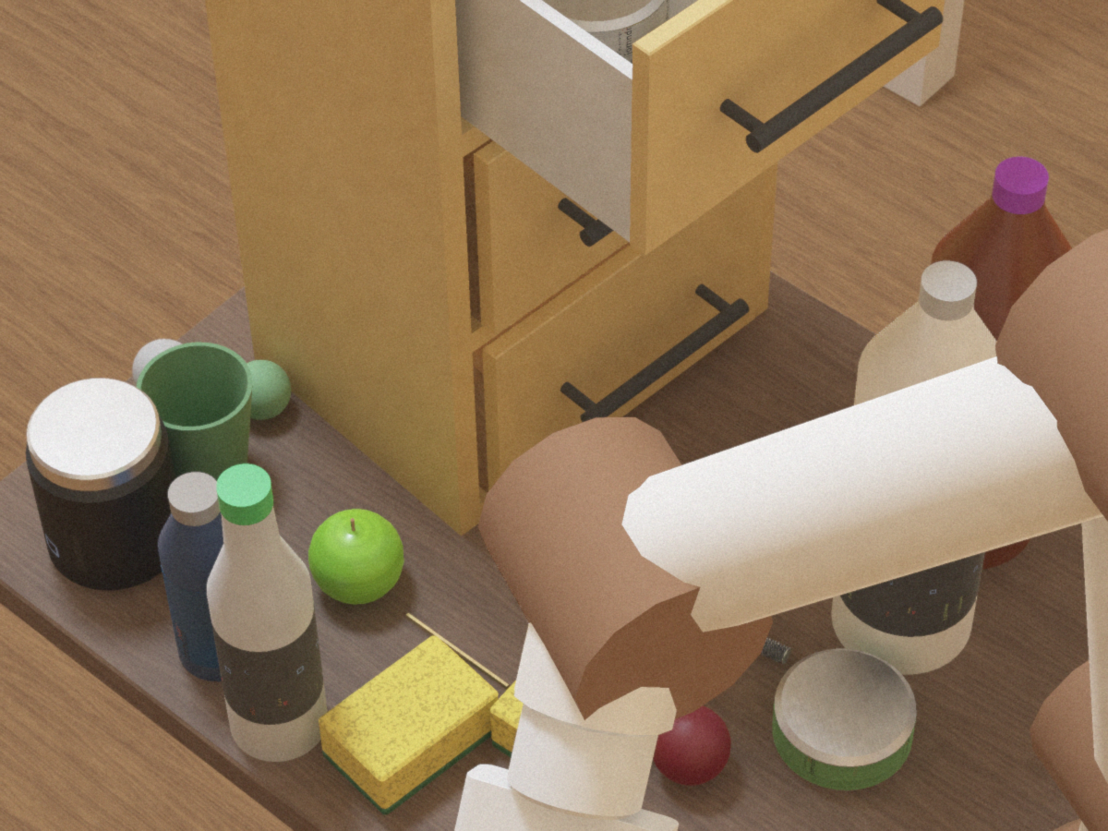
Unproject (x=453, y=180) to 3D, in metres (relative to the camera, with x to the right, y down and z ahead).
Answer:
(-0.056, -0.132, 1.596)

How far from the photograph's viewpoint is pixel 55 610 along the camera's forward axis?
180.1 centimetres

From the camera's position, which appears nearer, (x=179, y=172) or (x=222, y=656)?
(x=222, y=656)

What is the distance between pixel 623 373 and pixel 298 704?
1.042ft

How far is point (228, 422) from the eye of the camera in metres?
1.79

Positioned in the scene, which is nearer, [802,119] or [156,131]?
[802,119]

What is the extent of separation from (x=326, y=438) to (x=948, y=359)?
1.611 ft

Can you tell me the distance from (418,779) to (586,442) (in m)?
0.38

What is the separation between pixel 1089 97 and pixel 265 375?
1.62m

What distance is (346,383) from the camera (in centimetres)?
183.9

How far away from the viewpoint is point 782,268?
3075 millimetres

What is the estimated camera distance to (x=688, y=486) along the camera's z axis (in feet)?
4.42

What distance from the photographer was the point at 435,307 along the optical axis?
1681 millimetres

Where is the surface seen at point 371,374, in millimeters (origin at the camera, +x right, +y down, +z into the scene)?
(-115, -26, 1802)

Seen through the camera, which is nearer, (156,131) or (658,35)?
(658,35)

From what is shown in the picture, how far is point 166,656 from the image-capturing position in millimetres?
1777

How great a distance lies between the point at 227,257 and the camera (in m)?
3.09

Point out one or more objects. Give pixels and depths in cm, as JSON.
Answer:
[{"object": "jar", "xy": [101, 482], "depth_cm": 172.6}, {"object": "sponge", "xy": [408, 724], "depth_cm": 169.5}]
